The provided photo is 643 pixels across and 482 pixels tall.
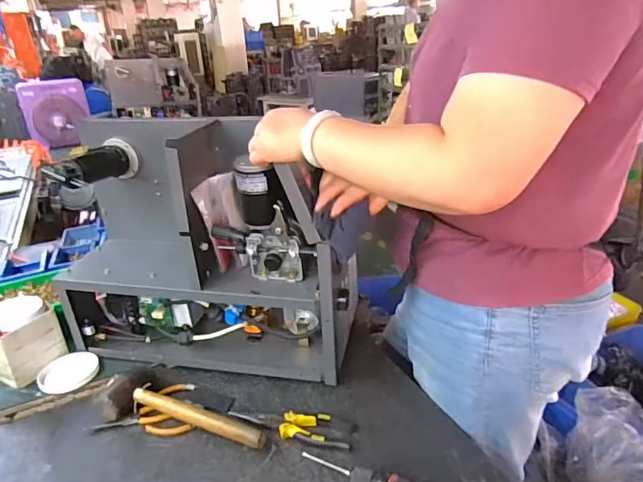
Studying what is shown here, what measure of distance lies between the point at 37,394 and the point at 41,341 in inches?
3.73

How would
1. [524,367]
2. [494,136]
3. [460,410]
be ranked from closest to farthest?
[494,136]
[524,367]
[460,410]

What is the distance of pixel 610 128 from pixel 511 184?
0.157 metres

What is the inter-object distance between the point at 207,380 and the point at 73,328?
28.1cm

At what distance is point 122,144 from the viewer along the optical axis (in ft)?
2.744

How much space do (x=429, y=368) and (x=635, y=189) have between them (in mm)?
2175

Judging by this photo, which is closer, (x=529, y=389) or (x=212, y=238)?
(x=529, y=389)

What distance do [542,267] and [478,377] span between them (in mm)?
191

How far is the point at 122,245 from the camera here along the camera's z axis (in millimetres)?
900

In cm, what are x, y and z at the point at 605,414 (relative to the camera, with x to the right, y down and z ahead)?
(71.2, 43.4, 114.6)

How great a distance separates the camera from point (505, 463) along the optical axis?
0.737m

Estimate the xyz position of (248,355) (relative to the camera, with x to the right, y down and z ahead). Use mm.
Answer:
(-144, 225, 899)

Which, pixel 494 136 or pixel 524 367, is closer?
pixel 494 136

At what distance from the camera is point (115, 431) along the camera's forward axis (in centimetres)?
74.4

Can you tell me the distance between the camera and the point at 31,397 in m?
0.809

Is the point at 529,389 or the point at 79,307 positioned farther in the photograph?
the point at 79,307

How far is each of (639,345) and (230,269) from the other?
1.504 meters

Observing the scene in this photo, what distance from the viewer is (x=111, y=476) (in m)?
0.664

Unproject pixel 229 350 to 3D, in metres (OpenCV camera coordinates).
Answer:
(-0.184, 0.218, 0.911)

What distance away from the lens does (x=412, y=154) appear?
0.477 m

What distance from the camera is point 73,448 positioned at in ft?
2.351

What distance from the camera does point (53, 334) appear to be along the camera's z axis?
34.08 inches

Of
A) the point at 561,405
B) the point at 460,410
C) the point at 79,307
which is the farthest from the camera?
the point at 561,405
